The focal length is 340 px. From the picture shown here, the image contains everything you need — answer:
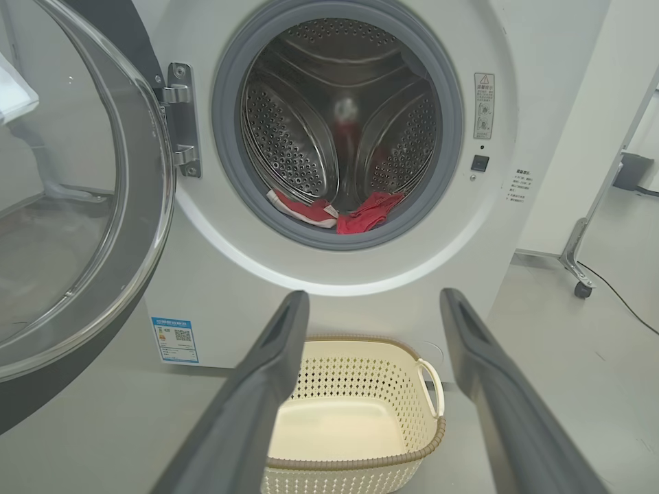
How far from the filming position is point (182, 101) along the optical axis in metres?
0.41

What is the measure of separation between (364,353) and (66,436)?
0.44m

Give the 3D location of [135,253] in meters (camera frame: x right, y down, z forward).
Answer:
(-0.168, 0.006, 0.312)

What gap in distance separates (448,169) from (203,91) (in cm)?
31.1

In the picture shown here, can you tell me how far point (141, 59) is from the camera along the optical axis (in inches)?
13.32

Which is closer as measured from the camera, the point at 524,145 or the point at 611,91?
the point at 524,145

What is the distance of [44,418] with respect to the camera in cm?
50.8

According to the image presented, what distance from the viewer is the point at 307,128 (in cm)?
67.9

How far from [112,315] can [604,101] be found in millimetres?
1188

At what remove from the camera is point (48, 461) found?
45.4 cm

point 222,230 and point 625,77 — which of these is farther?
point 625,77

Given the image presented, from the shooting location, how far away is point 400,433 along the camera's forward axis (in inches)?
20.26

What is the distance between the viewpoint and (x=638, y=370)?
69.7 cm

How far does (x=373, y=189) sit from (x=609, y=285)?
3.040 ft

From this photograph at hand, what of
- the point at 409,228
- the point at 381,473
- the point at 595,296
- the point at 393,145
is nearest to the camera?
the point at 381,473

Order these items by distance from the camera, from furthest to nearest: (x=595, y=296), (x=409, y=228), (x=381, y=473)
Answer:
(x=595, y=296) > (x=409, y=228) > (x=381, y=473)

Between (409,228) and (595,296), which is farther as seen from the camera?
(595,296)

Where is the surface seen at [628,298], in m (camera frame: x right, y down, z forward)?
(0.989, 0.167, 0.986)

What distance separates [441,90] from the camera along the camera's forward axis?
39.0 cm

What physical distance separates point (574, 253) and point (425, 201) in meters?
0.94

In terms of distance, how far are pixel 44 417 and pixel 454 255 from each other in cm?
64.2

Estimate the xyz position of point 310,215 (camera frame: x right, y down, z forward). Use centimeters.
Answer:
(-2.7, -4.7, 52.2)

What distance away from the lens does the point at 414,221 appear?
0.47m
